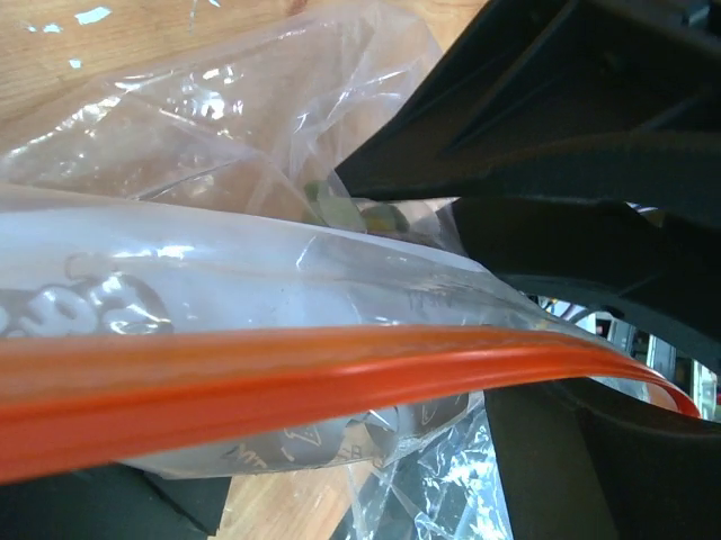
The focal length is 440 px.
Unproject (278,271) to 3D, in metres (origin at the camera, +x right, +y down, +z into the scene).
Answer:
(-0.019, -0.001, 0.093)

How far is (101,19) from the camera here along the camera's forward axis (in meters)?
0.106

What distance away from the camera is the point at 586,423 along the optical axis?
0.072 metres

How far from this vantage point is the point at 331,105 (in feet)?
0.581

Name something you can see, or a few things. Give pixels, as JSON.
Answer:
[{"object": "zip strip", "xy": [281, 366]}]

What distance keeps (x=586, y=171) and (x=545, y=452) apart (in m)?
0.057

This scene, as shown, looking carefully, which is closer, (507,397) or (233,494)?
(507,397)

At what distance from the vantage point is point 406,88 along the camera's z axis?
0.217 metres

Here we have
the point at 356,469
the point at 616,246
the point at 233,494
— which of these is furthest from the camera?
the point at 356,469

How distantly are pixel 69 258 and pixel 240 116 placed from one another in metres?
0.080

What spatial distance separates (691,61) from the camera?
0.081 m

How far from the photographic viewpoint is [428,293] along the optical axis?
0.339 feet

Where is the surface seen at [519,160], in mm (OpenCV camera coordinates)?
(33, -25, 95)

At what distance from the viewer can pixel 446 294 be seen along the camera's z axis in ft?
0.343

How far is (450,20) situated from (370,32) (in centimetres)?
8.6

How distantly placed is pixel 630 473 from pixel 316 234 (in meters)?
0.074

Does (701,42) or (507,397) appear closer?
(701,42)

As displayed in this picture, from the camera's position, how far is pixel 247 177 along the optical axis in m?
0.146
